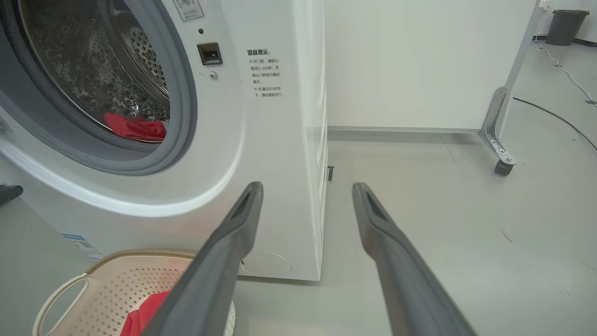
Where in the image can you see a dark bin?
(564,25)

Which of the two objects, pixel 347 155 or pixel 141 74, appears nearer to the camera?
pixel 141 74

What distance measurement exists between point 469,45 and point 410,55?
155 millimetres

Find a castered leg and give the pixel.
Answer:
(495,142)

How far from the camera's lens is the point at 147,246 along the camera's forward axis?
0.446 metres

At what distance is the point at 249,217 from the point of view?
8.2 cm

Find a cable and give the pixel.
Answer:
(554, 115)

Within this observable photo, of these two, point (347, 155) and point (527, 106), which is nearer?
point (347, 155)

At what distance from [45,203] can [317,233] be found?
0.502 metres

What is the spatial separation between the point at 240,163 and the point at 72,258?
0.644 metres

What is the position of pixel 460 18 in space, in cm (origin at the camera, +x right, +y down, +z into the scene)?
(43.1, -38.2, 58.4)

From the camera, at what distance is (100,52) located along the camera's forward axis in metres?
0.508

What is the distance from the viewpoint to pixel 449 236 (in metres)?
0.549

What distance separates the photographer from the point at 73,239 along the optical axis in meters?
0.479

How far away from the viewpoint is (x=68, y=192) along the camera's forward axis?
14.74 inches

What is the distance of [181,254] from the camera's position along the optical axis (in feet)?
1.330

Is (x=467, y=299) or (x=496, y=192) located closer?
(x=467, y=299)

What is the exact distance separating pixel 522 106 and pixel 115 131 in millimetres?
1529

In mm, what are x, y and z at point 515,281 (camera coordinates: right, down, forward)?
(452, 241, 449)

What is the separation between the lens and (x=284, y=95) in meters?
0.224
